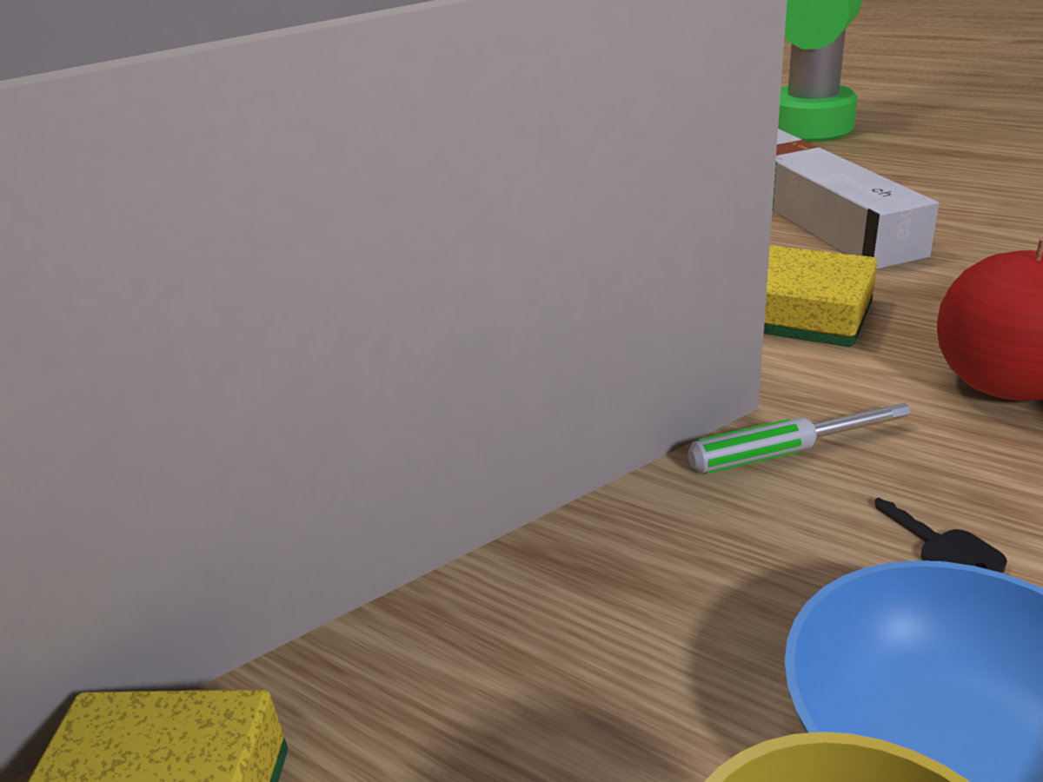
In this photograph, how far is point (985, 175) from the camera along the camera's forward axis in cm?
72.5

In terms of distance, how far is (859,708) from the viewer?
0.308 meters

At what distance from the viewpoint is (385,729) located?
0.322 m

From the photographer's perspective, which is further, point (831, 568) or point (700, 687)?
point (831, 568)

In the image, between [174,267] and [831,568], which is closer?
[174,267]

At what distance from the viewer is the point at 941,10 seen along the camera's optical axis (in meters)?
1.264

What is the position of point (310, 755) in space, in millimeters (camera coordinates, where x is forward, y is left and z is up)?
(315, 73, -126)

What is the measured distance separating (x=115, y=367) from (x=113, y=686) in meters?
0.123

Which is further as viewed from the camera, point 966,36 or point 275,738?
point 966,36

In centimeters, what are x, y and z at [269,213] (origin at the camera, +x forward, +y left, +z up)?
(28.4, 7.9, 5.6)

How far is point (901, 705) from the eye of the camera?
308 millimetres

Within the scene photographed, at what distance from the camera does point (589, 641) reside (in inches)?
13.72

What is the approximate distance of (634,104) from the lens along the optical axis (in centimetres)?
34.7

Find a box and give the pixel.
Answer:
[851,204]

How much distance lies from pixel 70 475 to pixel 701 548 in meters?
0.244

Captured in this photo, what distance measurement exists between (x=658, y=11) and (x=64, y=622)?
29.8 cm

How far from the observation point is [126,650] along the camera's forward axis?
12.62 inches

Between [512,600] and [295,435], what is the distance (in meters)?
0.113
